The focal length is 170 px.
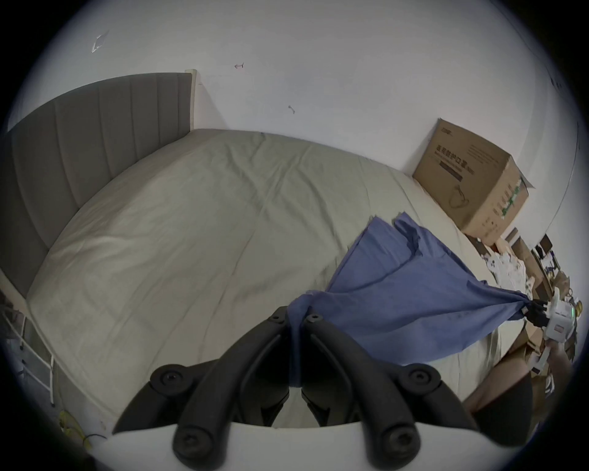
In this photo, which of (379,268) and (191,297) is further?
(379,268)

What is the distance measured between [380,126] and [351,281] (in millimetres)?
1014

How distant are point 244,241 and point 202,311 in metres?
0.135

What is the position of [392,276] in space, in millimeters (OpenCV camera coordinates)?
(183, 76, 288)

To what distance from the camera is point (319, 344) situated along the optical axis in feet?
0.231

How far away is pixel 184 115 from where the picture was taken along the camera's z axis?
0.657 m

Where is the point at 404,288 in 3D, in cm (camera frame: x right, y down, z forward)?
(20.0, 9.5, 27.0)

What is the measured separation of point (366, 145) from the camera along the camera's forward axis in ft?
3.031

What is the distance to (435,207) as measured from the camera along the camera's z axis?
705mm

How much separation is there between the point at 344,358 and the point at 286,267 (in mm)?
217

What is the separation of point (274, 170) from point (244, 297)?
15.87 inches

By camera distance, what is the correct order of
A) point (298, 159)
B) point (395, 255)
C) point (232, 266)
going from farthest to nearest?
1. point (298, 159)
2. point (395, 255)
3. point (232, 266)

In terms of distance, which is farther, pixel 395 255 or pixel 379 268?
pixel 395 255

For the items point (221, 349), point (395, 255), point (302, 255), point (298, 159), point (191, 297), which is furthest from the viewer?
point (298, 159)

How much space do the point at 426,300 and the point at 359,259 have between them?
157mm

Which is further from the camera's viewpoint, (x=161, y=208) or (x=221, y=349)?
(x=161, y=208)

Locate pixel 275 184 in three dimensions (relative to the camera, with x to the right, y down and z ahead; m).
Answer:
(-0.051, -0.136, 0.446)

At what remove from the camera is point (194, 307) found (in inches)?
7.60

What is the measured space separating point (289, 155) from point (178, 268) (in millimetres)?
582

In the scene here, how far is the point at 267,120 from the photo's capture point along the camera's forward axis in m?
0.838

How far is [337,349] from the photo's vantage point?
0.206 feet

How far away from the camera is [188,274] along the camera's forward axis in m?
0.222

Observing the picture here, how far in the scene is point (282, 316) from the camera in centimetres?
9.4
